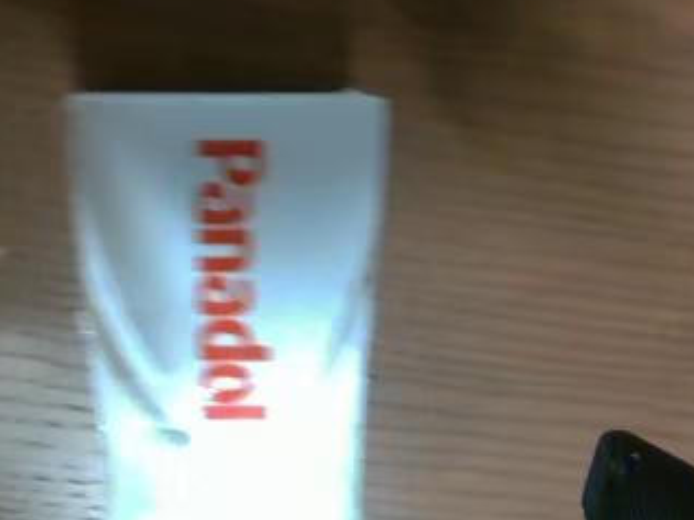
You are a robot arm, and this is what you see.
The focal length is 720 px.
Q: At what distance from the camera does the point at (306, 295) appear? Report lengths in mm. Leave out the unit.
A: 117
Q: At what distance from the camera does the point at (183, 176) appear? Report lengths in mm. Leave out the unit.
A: 109
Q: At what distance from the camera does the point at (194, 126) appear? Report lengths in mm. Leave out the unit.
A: 108
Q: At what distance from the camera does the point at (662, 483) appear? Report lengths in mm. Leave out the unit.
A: 87
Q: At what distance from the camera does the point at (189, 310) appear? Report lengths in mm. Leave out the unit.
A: 113
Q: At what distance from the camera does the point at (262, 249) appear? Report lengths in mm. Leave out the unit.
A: 113
